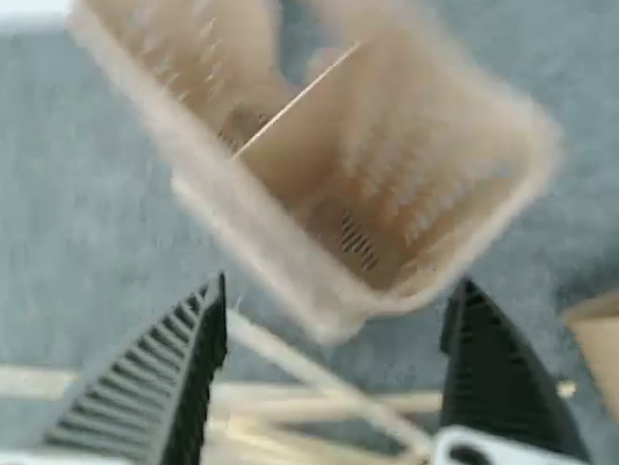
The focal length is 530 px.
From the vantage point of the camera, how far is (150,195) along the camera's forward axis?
28.8 centimetres

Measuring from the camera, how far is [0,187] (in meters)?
0.283

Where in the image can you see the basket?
(265, 238)

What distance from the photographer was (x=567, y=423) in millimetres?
87

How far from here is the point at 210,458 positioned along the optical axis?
10.13 inches

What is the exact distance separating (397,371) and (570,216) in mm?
129

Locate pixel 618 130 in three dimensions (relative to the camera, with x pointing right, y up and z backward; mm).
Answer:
(175, 58, -310)

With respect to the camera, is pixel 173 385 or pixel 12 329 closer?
pixel 173 385

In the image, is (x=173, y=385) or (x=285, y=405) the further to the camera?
(x=285, y=405)

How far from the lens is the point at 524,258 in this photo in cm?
29.5

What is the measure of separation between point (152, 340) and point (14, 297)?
0.211 meters

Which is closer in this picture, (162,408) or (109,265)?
(162,408)

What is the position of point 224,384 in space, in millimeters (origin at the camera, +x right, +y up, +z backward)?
(-42, -75, -263)

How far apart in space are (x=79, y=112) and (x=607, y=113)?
30.2cm

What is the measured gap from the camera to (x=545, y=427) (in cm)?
8.5

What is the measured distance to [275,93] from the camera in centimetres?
30.0

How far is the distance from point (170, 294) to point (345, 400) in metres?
0.104

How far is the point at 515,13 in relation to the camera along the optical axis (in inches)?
12.36
